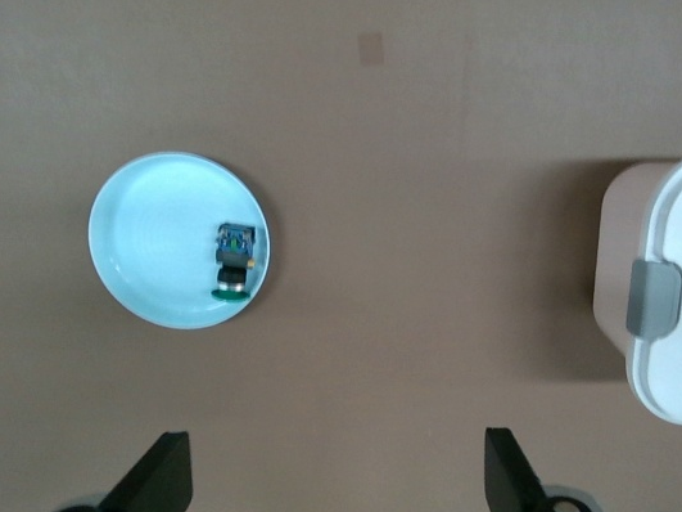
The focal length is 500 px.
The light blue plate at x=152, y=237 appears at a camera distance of 54 cm.
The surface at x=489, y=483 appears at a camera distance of 14 cm.
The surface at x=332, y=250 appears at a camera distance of 54 cm.
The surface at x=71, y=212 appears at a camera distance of 54 cm.
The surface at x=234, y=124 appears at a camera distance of 51 cm.
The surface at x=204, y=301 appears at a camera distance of 55 cm.
